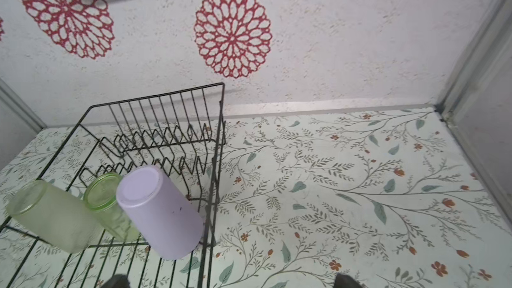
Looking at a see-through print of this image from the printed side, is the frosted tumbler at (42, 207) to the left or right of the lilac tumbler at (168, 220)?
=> left
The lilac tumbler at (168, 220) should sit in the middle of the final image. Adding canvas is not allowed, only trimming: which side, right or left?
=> right
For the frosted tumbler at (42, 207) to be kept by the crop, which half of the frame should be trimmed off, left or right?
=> right
